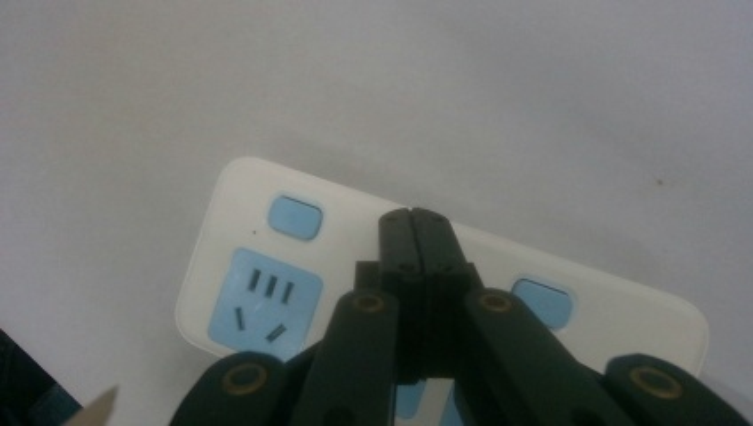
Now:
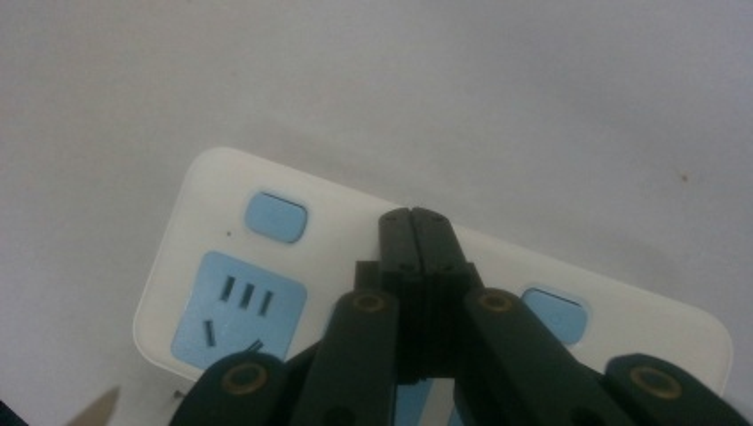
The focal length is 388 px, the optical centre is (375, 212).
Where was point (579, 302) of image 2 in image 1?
[566, 291]
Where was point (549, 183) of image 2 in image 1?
[544, 185]
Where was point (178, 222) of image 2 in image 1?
[211, 223]
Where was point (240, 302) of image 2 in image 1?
[265, 292]
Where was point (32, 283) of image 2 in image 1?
[86, 278]
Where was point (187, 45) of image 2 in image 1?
[217, 67]
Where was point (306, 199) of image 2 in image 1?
[321, 201]
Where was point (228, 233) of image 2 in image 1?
[253, 231]
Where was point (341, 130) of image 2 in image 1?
[353, 140]
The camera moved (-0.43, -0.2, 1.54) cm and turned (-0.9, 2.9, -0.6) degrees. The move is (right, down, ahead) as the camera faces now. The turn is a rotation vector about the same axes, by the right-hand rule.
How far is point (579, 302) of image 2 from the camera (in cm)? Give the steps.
Match in image 1: (566, 291)
Lens distortion: small
Corrected for the turn = (566, 291) rotated by (0.9, -2.9, 0.6) degrees = (541, 285)
Shift in x = 541 - 579 = -38 px
Pixels from centre = 541 - 375 = 166 px
Depth = (focal length · move right - pixels from centre · move ahead) / shift = (388 · (-0.43) - 166 · 1.54) / (-38) = (-166.84 - 255.64) / (-38) = -422.48 / (-38) = 11.1 cm
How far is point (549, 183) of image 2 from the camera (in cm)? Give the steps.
Match in image 1: (544, 185)
Lens distortion: small
Corrected for the turn = (544, 185) rotated by (0.9, -2.9, 0.6) degrees = (522, 181)
Shift in x = 522 - 549 = -27 px
Pixels from centre = 522 - 375 = 147 px
Depth = (focal length · move right - pixels from centre · move ahead) / shift = (388 · (-0.43) - 147 · 1.54) / (-27) = (-166.84 - 226.38) / (-27) = -393.22 / (-27) = 14.6 cm
